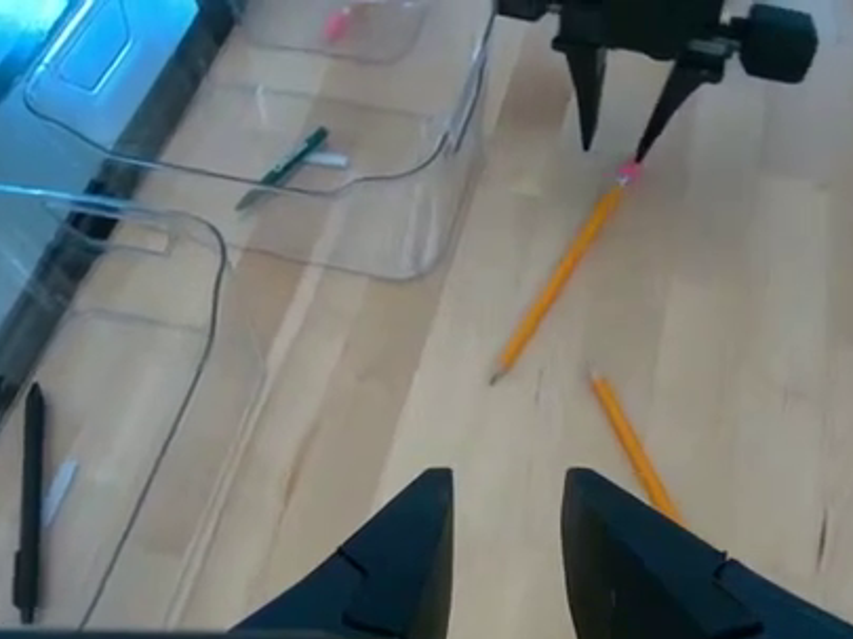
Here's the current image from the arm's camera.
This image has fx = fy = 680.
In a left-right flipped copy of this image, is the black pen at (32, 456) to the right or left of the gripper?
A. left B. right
B

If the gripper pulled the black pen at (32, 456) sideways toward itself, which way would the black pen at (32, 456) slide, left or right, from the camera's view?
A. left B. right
B

